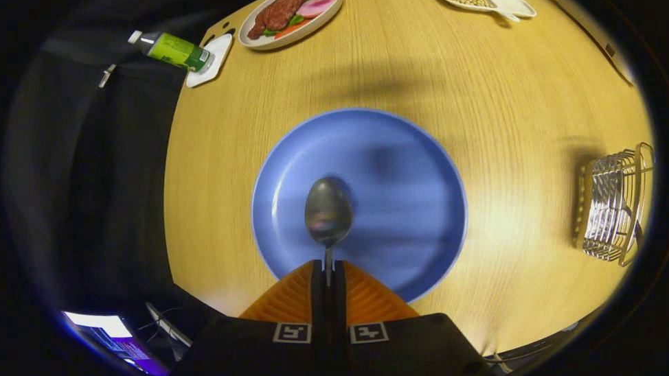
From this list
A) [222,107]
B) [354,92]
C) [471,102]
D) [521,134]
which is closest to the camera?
[521,134]

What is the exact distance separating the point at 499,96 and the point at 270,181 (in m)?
0.258

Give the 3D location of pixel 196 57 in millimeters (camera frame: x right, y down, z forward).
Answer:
(-278, -297, 315)

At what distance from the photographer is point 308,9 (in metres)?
0.243

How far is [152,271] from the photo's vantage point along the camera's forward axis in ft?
2.043

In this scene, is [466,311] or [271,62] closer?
[466,311]

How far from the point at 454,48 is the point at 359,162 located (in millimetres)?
187

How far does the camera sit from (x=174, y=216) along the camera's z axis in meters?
0.369

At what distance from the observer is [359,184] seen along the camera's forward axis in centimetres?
21.0

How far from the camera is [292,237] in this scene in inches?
9.18

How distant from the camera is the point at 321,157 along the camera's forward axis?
0.224 meters

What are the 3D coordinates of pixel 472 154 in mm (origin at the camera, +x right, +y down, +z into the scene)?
(123, -33, 171)

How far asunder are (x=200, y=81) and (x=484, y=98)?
486mm

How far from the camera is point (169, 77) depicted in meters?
0.595

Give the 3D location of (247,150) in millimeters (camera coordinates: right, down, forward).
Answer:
(-116, -57, 282)

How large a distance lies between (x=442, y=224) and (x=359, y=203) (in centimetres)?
7.9

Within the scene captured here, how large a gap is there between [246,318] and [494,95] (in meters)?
0.267

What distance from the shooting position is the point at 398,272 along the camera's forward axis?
7.33 inches

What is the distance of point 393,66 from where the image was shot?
0.206m

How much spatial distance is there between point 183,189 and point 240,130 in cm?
18.9

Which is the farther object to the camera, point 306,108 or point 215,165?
point 215,165

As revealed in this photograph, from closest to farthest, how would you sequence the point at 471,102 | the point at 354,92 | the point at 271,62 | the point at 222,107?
the point at 471,102 < the point at 354,92 < the point at 271,62 < the point at 222,107

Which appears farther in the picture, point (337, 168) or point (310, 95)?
point (310, 95)
